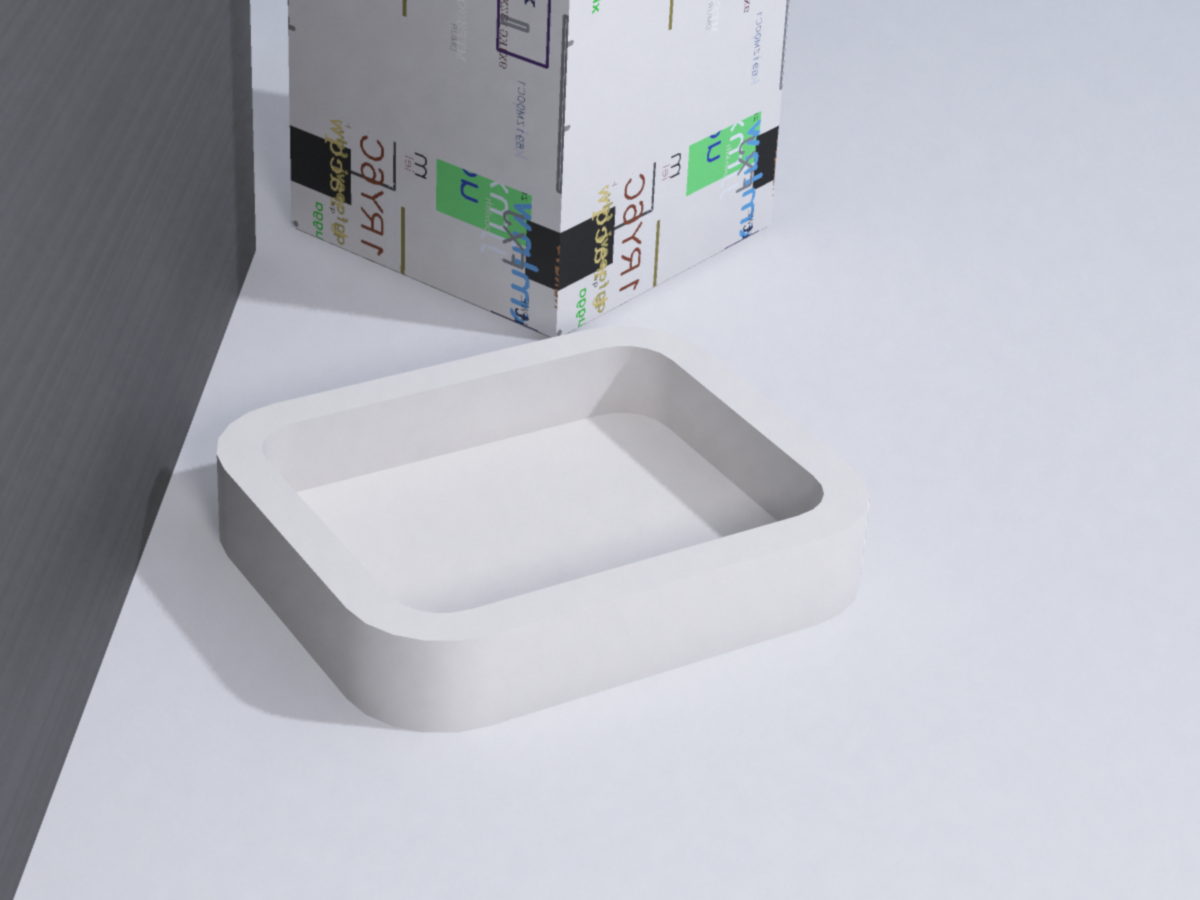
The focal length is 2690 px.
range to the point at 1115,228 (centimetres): 56.2
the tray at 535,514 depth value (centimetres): 44.9
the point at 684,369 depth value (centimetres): 46.7
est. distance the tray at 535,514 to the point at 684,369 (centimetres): 4.0
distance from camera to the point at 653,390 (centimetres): 47.6
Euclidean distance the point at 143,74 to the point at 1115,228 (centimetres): 23.2
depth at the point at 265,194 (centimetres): 55.9
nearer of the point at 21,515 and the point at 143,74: point at 21,515
